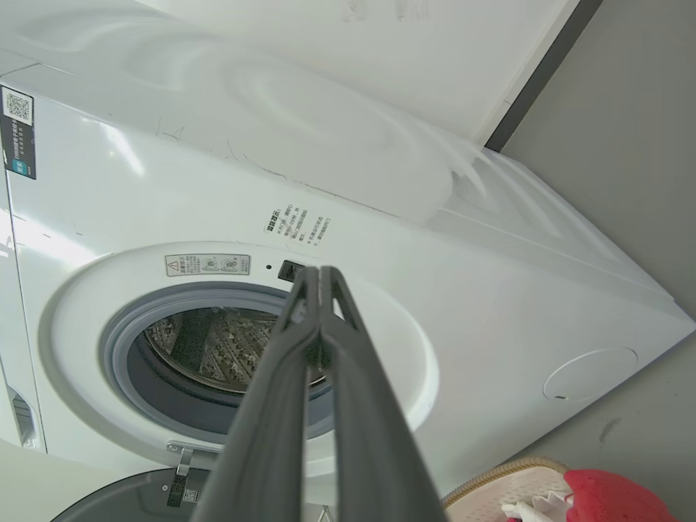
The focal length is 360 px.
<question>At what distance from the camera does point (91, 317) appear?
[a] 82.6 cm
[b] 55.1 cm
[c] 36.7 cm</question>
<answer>c</answer>
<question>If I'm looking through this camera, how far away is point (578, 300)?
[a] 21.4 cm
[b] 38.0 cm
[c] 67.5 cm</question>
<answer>b</answer>
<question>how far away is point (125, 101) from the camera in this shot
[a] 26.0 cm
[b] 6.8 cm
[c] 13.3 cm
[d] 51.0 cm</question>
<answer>a</answer>
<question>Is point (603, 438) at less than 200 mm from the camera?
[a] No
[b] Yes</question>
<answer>a</answer>
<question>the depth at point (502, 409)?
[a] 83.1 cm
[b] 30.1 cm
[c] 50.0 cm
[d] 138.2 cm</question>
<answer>c</answer>
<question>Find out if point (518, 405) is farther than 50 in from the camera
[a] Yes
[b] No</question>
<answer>b</answer>
